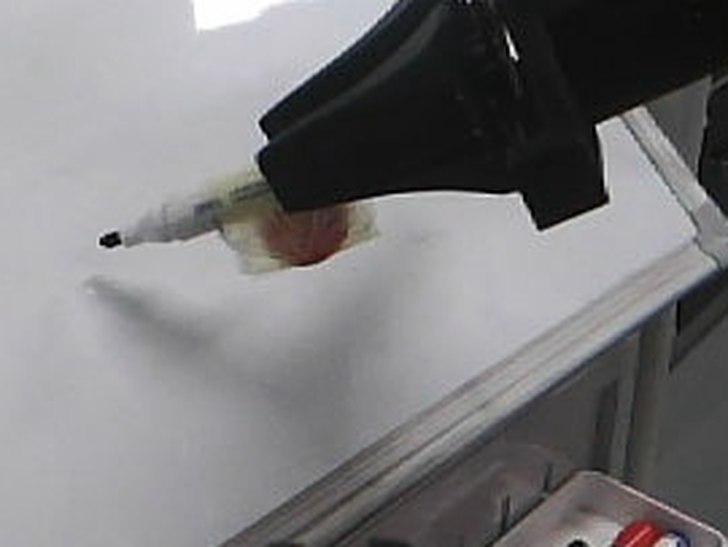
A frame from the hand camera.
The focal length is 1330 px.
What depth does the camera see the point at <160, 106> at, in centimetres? 46.6 centimetres.
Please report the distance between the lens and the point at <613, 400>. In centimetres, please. 71.2 centimetres.
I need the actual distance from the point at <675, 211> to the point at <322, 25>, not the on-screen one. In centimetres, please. 20.7 centimetres.
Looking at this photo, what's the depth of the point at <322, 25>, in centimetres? 54.1 centimetres.
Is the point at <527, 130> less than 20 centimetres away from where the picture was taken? No.
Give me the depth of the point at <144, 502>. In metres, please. 0.391 metres.
